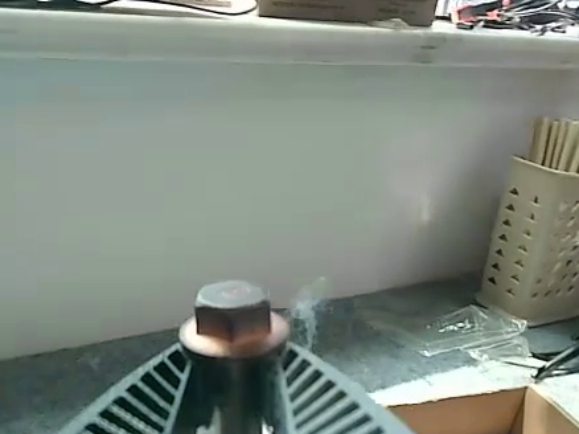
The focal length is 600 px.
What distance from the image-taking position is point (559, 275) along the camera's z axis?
0.592 m

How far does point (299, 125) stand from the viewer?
52.4 cm

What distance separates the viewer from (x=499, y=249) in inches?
24.14

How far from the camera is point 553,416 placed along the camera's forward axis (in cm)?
39.6

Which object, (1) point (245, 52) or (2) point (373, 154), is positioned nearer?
(1) point (245, 52)

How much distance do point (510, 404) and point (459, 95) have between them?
30.7cm

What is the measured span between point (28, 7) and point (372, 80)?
29.1 centimetres

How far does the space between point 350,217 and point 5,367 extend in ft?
1.106

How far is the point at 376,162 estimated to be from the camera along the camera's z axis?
580 millimetres

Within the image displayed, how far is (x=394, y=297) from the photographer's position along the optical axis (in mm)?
630

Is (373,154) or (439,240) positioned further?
(439,240)

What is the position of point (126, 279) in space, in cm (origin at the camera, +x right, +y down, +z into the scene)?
(-13.8, 5.3, 49.3)

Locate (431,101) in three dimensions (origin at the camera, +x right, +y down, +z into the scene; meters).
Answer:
(0.134, -0.109, 0.586)

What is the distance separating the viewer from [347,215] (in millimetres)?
586

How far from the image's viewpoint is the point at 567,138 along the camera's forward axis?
595 mm

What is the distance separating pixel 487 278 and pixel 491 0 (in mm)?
299

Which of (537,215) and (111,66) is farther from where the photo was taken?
(537,215)

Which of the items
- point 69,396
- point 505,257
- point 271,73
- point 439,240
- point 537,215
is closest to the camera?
point 69,396

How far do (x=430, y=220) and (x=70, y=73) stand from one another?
0.392 m

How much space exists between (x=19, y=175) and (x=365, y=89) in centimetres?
30.1

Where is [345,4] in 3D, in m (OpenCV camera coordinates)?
(0.048, -0.185, 0.541)

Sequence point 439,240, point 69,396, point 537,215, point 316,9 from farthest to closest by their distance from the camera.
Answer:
point 439,240, point 537,215, point 316,9, point 69,396

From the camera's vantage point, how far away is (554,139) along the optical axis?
0.603 m
